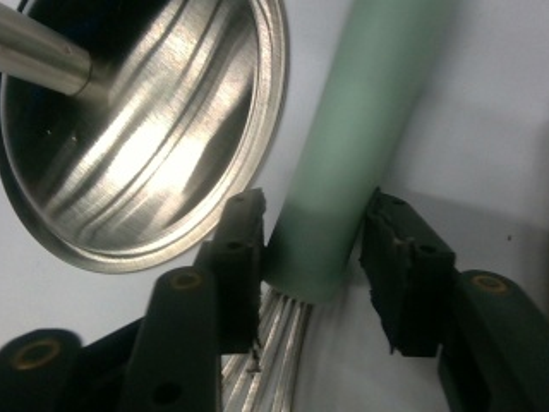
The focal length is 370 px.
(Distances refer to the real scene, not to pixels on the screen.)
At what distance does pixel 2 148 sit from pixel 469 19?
192 millimetres

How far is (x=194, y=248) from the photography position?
0.130 m

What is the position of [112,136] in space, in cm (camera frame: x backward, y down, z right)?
(-14.2, -2.7, -6.2)

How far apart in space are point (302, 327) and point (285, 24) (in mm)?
97

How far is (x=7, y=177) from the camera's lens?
16.9 cm

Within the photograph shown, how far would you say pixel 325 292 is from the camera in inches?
3.49

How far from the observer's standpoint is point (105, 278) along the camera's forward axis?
14.8 cm

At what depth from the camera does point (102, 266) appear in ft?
0.481

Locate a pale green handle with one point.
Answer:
(369, 121)

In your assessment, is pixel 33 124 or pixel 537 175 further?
pixel 33 124

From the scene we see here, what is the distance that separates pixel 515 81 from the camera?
97 mm

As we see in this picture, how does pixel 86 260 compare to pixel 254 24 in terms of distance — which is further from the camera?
pixel 86 260

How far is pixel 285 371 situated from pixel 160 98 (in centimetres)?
10.3

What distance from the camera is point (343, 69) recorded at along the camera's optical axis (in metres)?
0.082

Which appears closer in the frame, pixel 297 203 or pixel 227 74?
pixel 297 203

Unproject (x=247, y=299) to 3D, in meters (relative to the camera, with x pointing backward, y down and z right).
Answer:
(-0.075, 0.019, -0.005)

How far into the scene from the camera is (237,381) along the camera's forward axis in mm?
121

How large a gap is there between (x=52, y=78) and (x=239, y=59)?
0.062m
